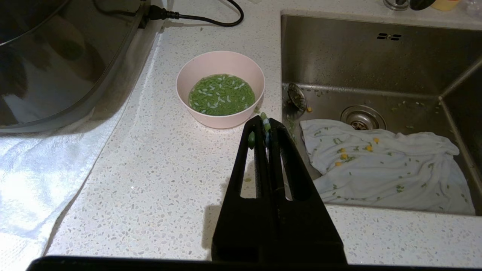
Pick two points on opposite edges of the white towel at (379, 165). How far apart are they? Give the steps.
Physical span ≈ 35.5 cm
Opposite edges: (310, 159), (461, 172)
Apparent span = sqrt((461 - 310)^2 + (172 - 159)^2) = 152 px
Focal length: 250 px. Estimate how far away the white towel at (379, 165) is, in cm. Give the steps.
Distance from the camera = focal length * physical span / apparent span = 250 * 35.5 / 152 = 58.4 cm
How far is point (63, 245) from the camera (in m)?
0.266
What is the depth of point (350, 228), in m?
0.273
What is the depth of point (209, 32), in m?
0.457
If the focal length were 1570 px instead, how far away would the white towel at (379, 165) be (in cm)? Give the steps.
Distance from the camera = focal length * physical span / apparent span = 1570 * 35.5 / 152 = 366.7 cm
